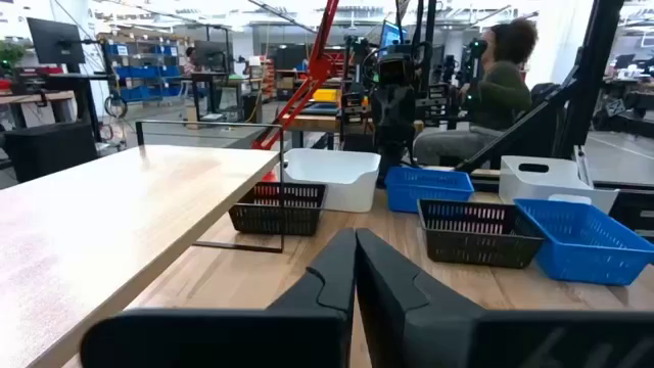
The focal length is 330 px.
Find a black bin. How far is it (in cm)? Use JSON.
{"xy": [471, 221], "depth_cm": 51.7}
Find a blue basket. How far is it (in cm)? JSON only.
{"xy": [594, 251], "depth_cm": 39.0}
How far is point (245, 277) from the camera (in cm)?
42.5
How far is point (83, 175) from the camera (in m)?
0.348
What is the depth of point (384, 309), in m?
0.070
